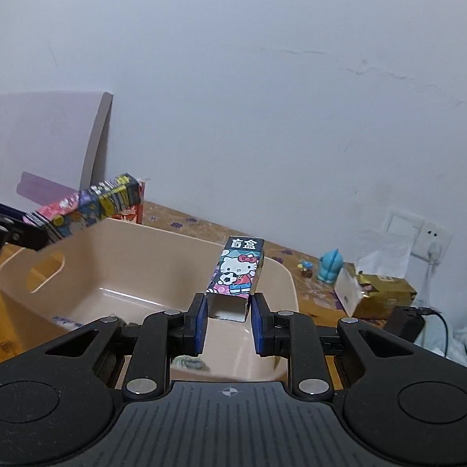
If a spotlight crossed the photo starting at the left edge, would it light the blue figurine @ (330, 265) after or before lighting the centre?
after
If you counted objects on each side of the photo's vertical midline, which side's count, left or right, would include the blue figurine?
right
